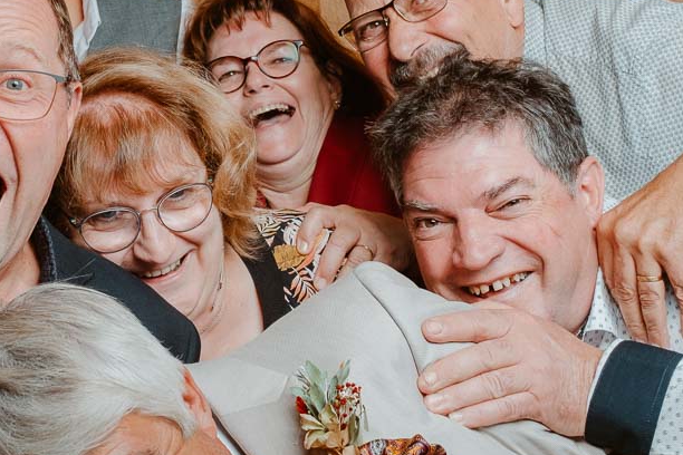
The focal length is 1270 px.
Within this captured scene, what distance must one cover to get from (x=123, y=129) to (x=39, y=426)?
79 centimetres

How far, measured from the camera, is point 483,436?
5.94ft

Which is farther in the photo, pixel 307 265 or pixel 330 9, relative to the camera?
pixel 330 9

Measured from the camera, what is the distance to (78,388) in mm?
1555

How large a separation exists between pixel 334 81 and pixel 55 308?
1460mm

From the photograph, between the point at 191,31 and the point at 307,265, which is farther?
the point at 191,31

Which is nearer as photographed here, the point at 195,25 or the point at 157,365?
the point at 157,365

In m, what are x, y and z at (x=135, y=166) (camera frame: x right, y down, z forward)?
(-0.36, -0.10, 2.19)

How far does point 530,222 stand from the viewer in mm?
2071

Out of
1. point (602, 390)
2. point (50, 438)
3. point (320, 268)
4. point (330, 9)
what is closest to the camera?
point (50, 438)

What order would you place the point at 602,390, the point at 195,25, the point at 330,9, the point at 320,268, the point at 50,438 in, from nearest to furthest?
1. the point at 50,438
2. the point at 602,390
3. the point at 320,268
4. the point at 195,25
5. the point at 330,9

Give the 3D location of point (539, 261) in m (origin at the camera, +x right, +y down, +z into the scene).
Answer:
(0.31, 0.05, 2.09)

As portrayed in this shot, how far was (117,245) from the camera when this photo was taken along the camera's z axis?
2208 mm

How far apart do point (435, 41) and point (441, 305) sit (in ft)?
2.87

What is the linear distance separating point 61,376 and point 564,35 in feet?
5.32

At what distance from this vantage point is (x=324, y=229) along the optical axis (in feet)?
8.39

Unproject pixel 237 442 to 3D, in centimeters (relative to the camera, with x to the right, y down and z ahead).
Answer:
(-14, 29, 177)

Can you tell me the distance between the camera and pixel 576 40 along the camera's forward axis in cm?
280

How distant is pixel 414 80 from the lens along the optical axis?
8.35ft

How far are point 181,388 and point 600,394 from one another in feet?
1.95

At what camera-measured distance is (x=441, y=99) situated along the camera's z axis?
2.12 meters

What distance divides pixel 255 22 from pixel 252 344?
1.13m

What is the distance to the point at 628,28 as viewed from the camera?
2717 mm
